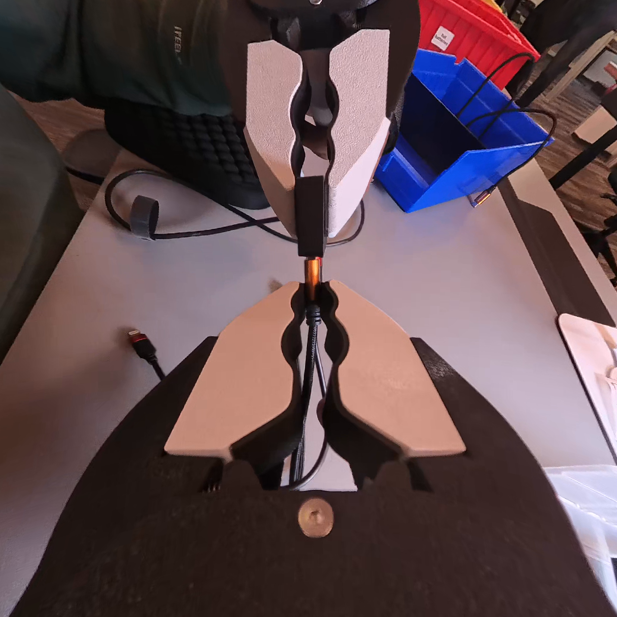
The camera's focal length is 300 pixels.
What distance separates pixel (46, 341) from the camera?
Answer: Approx. 193 mm
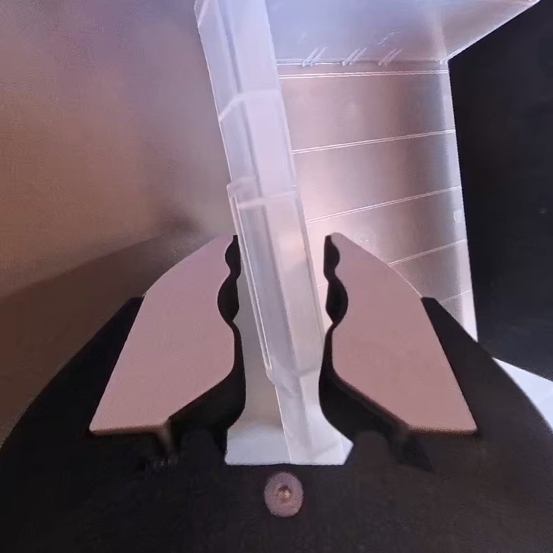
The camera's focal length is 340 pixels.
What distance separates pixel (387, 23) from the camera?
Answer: Approx. 140 mm
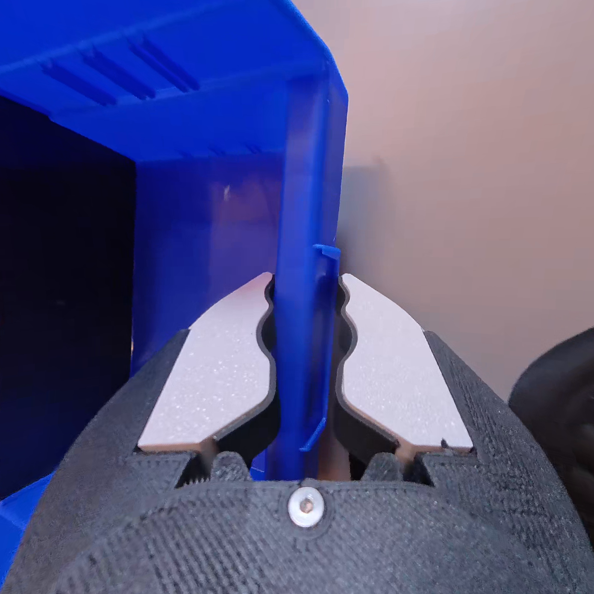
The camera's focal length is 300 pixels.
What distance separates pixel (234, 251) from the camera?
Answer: Approx. 174 mm
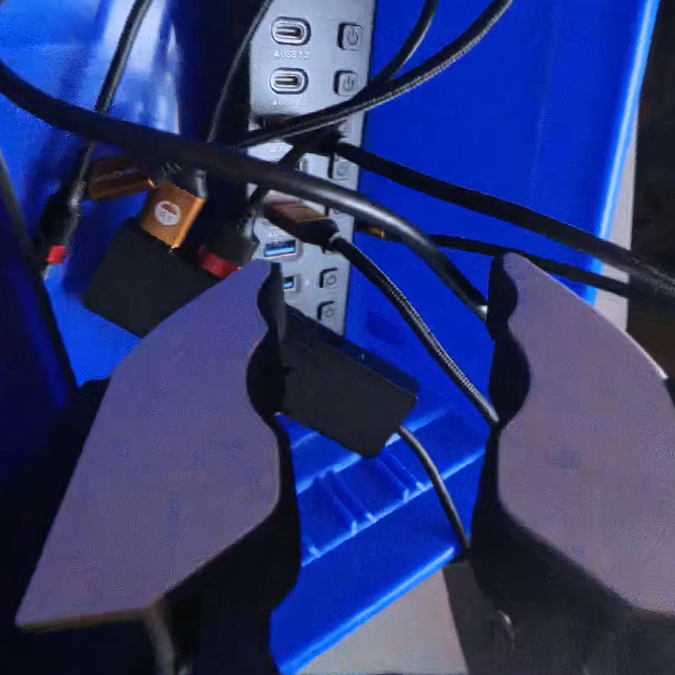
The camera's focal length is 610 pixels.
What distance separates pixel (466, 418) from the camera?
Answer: Approx. 257 mm
